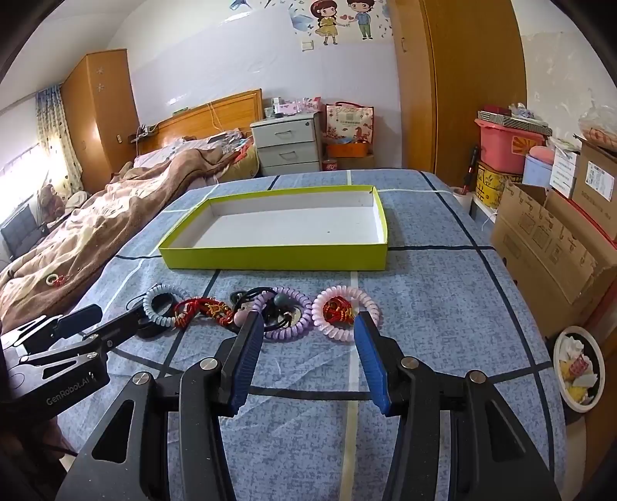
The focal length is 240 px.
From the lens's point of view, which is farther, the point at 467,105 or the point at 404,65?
the point at 404,65

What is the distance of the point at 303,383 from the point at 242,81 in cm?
205.7

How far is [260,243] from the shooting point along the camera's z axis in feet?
0.971

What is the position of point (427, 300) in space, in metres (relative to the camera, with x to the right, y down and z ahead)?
(0.107, 0.037, 0.189)

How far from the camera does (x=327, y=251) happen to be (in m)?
0.224

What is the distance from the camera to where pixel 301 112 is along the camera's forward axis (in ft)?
4.630

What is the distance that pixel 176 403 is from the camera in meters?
0.061

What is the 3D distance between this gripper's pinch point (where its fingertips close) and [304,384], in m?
0.054

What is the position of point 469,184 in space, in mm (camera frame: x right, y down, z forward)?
(779, -356, 905)

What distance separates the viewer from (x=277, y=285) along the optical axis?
0.234 metres

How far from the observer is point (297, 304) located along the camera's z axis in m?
0.203

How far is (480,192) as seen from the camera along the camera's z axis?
0.849 metres

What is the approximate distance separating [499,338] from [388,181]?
0.342m

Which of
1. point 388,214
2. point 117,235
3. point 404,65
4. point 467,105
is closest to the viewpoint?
point 388,214

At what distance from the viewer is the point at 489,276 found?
19.6cm

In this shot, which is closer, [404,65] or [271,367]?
[271,367]

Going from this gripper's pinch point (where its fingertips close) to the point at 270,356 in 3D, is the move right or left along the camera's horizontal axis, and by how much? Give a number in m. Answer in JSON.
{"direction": "left", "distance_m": 0.029}

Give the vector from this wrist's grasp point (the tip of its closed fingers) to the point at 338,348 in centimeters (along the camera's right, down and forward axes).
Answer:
(2.3, 3.1, 4.0)

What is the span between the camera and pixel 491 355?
13.3cm

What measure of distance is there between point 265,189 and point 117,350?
0.380m

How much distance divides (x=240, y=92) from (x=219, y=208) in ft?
5.696

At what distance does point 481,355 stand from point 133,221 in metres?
0.862

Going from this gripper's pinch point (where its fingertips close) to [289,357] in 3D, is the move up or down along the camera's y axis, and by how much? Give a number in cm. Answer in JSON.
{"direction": "down", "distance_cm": 3.8}

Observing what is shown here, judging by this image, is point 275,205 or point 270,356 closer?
point 270,356

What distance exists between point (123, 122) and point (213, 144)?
1322 millimetres

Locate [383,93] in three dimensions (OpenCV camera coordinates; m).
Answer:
(0.564, -1.224, 1.374)

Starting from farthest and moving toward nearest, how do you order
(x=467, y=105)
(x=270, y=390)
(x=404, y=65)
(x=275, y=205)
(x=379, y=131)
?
1. (x=379, y=131)
2. (x=404, y=65)
3. (x=467, y=105)
4. (x=275, y=205)
5. (x=270, y=390)
